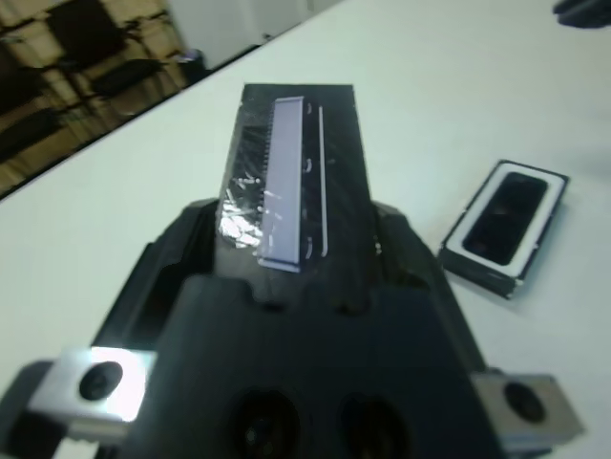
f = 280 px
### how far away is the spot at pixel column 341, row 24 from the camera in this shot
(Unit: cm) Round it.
About 63 cm.

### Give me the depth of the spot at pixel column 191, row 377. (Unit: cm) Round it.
About 4 cm.

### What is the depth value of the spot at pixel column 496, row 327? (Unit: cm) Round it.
About 18 cm.

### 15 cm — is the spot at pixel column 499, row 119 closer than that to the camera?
No.

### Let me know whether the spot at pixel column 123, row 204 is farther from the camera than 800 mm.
No.

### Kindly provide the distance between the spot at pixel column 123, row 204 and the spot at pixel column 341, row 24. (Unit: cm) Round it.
About 60 cm.

